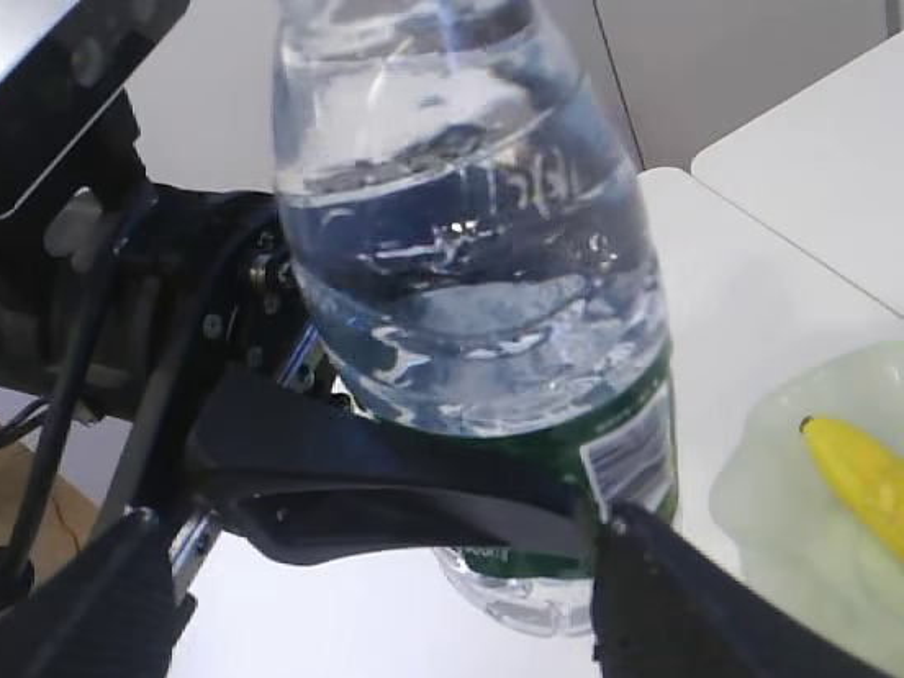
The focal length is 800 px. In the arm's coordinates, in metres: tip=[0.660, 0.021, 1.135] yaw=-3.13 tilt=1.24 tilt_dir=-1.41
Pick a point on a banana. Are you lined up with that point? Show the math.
Banana: at (863, 474)
Where the gripper would land if it went straight down: below the picture
Error right in the picture ≈ 0.142 m
Error up in the picture ≈ 0.177 m
Picture right, in the arm's axes = (cos(yaw), sin(yaw)) = (cos(-3.13), sin(-3.13)) = (-1.000, -0.012)
Picture up, in the arm's axes = (-sin(yaw), cos(yaw)) = (0.012, -1.000)
Move = error right * picture right + error up * picture up = 0.142 * (-1.000, -0.012) + 0.177 * (0.012, -1.000) = (-0.140, -0.179) m
Target = tip + move = (0.660, 0.021) + (-0.140, -0.179) = (0.520, -0.158) m
Length of the move = sqrt((-0.140)^2 + (-0.179)^2) = 0.227 m
Lined up (within 0.02 m)? 0.227 >= 0.02, so no
